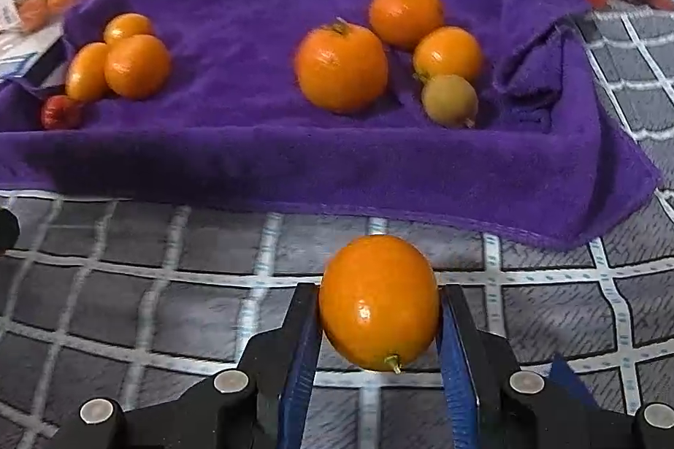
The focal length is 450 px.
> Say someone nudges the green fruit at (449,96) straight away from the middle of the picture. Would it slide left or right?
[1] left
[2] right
2
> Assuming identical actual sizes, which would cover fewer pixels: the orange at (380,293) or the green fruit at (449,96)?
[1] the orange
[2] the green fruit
2
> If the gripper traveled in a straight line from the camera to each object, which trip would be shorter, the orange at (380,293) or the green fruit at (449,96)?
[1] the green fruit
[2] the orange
2
